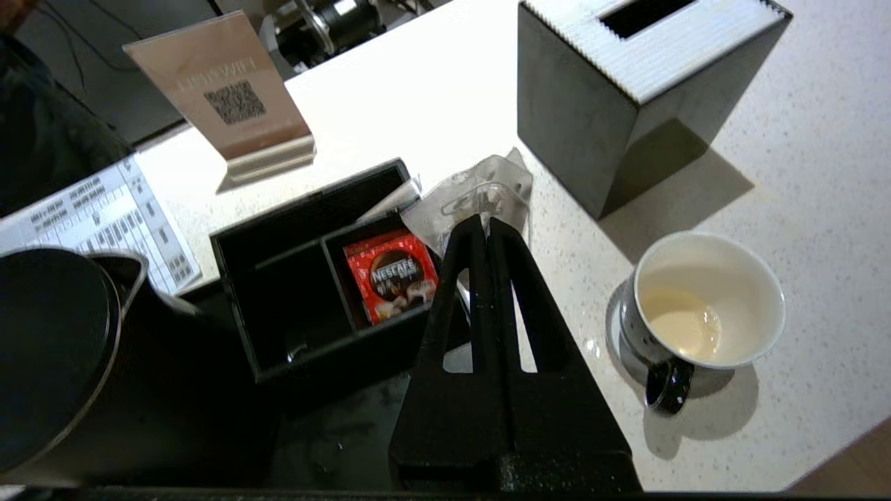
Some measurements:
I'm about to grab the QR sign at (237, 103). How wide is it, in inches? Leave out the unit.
1.7

